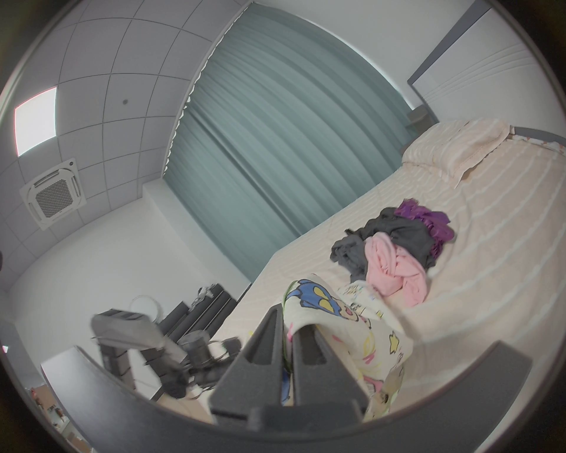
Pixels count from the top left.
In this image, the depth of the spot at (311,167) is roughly 58.8 in.
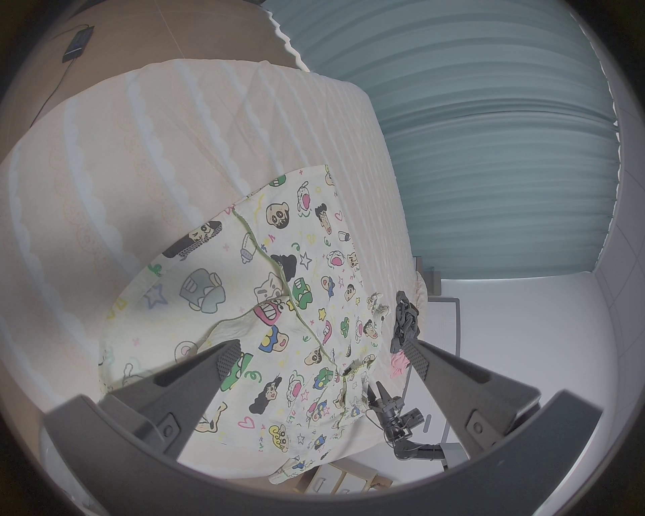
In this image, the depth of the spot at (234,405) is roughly 6.0 in.
